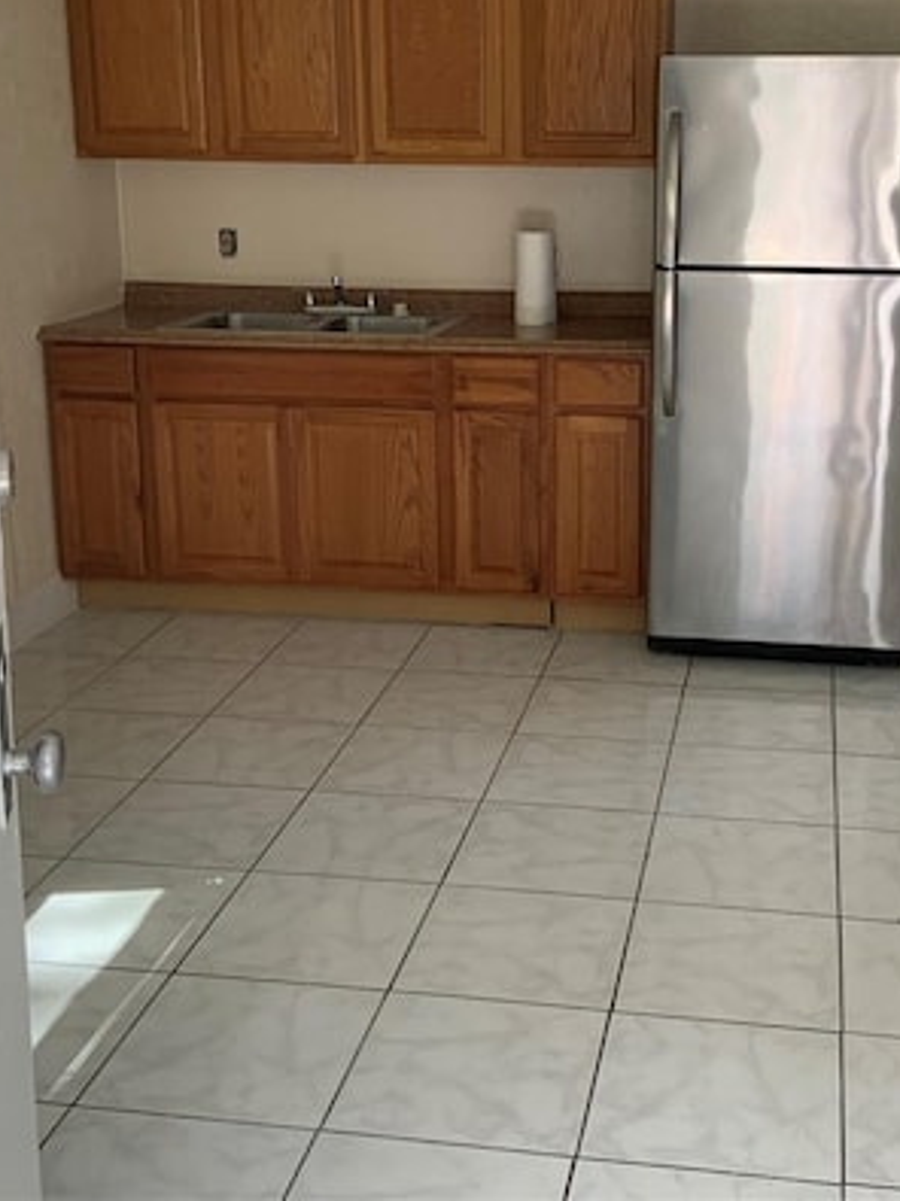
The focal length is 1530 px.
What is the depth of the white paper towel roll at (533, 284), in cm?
466.4
